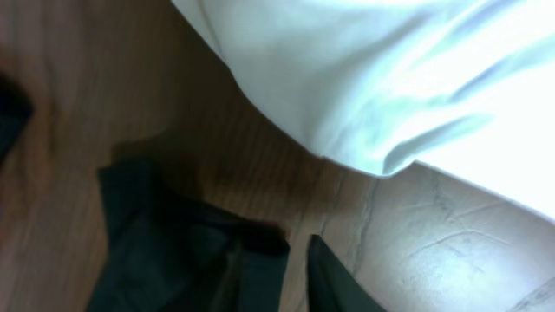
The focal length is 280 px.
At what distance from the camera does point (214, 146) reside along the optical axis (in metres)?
0.13

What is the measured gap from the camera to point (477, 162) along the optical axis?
0.10m

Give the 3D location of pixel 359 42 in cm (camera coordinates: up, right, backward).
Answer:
(4.1, 3.1, -10.2)

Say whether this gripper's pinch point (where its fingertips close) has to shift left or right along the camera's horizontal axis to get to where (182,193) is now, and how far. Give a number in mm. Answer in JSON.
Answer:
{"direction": "left", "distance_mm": 45}

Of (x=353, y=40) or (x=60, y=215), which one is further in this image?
(x=60, y=215)

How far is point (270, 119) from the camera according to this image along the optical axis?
0.383 ft

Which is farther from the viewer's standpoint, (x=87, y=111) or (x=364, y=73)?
(x=87, y=111)

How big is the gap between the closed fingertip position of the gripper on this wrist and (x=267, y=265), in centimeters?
4.0

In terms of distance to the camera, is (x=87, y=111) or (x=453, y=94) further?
(x=87, y=111)

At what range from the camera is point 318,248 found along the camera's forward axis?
0.08m

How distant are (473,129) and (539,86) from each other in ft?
0.07

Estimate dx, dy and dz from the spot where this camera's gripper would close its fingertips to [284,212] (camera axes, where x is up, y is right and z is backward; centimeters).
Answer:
(0.9, 0.4, -3.2)

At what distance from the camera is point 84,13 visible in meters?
0.14

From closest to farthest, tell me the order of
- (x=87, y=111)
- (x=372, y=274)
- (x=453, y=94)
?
(x=453, y=94) < (x=372, y=274) < (x=87, y=111)

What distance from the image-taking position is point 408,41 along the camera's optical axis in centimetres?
9.8

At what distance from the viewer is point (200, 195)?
0.14 metres

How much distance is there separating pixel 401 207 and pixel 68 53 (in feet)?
0.57

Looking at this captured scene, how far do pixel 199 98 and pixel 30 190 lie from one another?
0.12 m

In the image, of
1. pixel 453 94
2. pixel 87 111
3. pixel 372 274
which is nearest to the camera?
pixel 453 94

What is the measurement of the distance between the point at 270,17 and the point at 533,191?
0.384 feet

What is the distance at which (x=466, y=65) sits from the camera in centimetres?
9.5

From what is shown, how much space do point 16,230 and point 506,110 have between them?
0.832 ft

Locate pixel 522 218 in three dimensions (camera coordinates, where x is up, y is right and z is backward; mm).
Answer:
(-24, 94, -106)

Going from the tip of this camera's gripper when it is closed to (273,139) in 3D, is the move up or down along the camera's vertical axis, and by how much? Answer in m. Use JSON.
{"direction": "up", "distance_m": 0.042}

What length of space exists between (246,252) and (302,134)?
6.2 centimetres

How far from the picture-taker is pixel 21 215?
0.543 ft

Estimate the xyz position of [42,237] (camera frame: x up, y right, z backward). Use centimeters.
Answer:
(-4.9, -13.8, -16.4)
